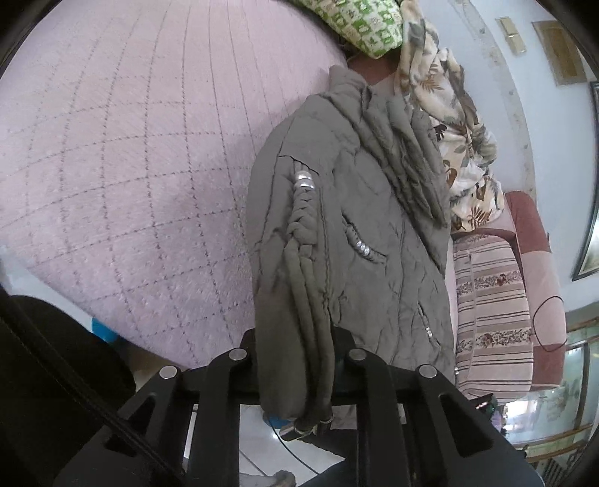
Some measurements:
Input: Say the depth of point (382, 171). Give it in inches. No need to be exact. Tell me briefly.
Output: The range from the camera to point (382, 171) is 13 in.
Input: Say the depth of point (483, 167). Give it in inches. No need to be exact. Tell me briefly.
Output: The range from the camera to point (483, 167) is 28 in.
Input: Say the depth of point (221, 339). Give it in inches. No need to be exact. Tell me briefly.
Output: The range from the camera to point (221, 339) is 6 in.
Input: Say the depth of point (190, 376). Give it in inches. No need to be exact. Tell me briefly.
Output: The range from the camera to point (190, 376) is 3 in.
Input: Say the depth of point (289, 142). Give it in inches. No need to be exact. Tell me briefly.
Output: The range from the camera to point (289, 142) is 6 in.
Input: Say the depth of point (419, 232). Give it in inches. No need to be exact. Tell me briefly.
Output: The range from the camera to point (419, 232) is 17 in.
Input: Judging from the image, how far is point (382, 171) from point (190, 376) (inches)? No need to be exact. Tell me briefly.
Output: In the real scene, point (382, 171) and point (190, 376) are separated by 14 in, point to point.
